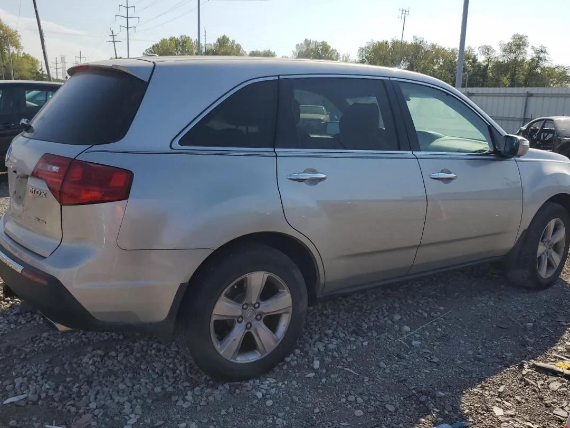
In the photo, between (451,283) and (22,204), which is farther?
(451,283)

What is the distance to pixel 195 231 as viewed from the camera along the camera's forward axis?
9.07ft

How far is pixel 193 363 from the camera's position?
122 inches

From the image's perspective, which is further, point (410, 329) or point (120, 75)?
point (410, 329)

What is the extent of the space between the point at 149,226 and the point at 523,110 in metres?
27.0

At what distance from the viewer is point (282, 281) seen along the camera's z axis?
316 centimetres

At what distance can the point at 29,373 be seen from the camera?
3184mm

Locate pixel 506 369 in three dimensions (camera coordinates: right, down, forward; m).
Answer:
(1.43, 1.00, 3.41)

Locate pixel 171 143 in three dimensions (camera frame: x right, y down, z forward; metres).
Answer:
(-0.59, -0.37, 2.81)

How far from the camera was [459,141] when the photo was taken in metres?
4.18

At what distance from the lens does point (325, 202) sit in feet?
10.6

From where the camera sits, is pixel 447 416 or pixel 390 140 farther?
pixel 390 140

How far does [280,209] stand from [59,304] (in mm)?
1253

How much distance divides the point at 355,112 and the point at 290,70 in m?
0.55

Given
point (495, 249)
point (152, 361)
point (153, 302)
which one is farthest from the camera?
point (495, 249)

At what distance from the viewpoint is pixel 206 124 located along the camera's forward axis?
2.95m

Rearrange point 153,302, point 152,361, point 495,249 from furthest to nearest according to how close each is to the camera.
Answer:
point 495,249
point 152,361
point 153,302

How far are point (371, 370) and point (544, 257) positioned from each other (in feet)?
7.63

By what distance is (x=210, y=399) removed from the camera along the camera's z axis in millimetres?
3004

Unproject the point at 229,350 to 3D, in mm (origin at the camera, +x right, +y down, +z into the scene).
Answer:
(-315, 776, 3051)

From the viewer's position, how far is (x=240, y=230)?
9.52 feet

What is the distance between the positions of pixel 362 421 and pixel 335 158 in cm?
155

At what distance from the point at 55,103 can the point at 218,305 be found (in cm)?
160
